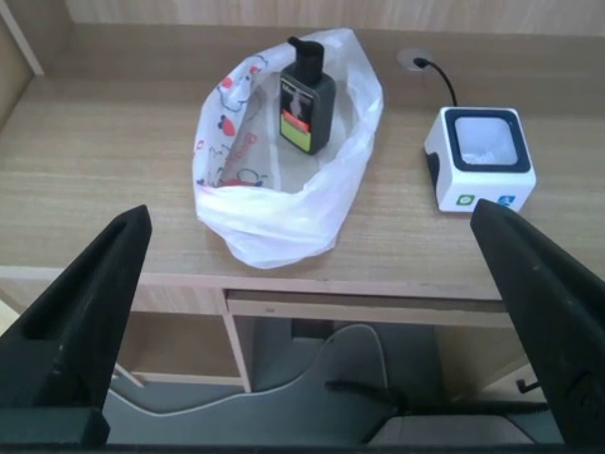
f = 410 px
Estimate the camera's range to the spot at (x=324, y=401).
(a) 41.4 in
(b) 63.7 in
(a)
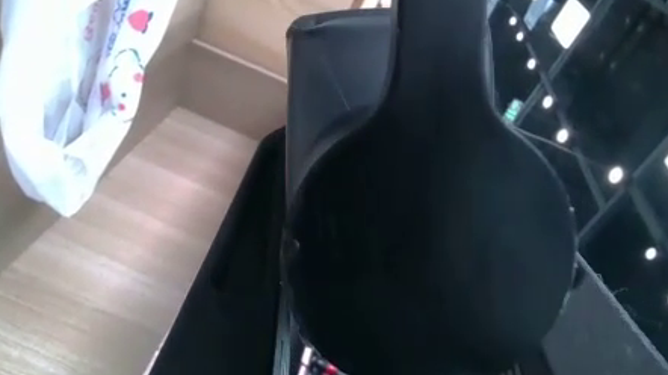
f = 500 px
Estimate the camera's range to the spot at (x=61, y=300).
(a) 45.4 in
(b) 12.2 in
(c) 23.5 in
(c)
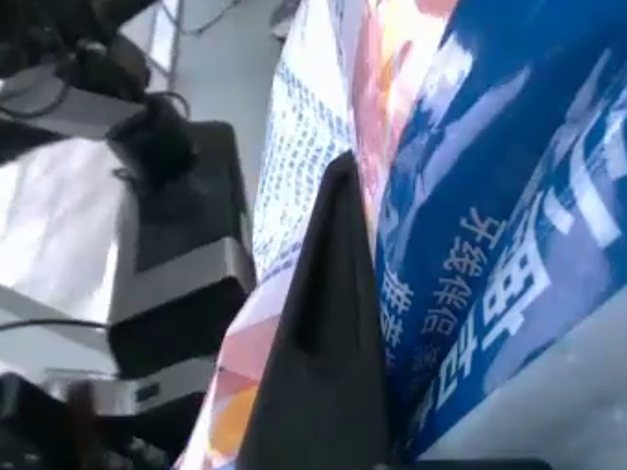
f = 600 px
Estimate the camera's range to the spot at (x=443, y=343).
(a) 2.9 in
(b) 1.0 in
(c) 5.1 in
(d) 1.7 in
(a)
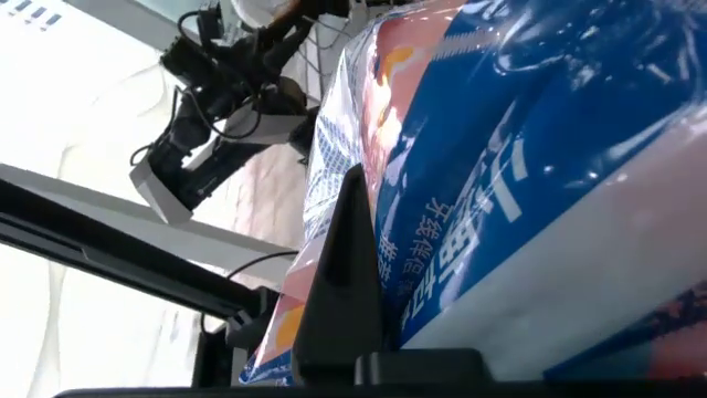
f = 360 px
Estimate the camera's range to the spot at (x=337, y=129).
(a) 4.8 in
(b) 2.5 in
(a)
